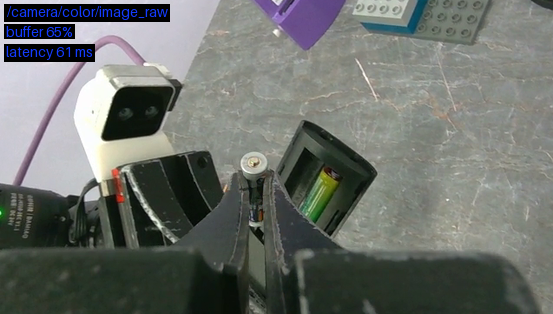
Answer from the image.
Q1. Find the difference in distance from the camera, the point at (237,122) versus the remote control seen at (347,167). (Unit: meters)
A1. 0.436 m

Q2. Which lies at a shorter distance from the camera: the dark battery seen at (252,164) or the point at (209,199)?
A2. the dark battery seen at (252,164)

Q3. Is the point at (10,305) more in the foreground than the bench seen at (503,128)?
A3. yes

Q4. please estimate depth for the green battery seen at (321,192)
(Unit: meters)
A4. 0.163 m

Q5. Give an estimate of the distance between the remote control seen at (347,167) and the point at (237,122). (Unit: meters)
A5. 0.449 m

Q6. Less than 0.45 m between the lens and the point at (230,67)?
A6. no

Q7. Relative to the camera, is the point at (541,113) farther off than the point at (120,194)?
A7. yes

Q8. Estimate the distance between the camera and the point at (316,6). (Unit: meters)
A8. 0.490 m

